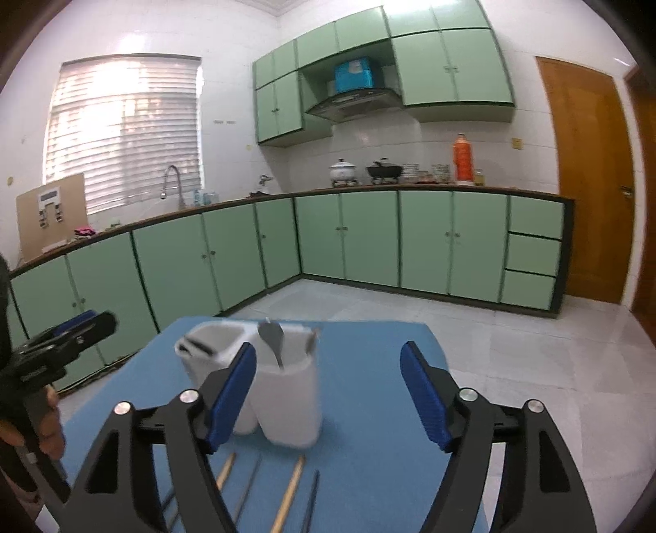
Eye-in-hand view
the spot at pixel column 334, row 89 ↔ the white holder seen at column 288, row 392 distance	276.1 centimetres.
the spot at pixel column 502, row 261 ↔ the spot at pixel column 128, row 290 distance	223.9 centimetres.
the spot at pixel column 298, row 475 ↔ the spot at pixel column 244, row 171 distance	252.2 centimetres.
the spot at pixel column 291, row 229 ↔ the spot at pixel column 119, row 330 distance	158.8 centimetres.
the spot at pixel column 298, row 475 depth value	20.0 centimetres.
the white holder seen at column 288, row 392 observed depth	20.5 centimetres.
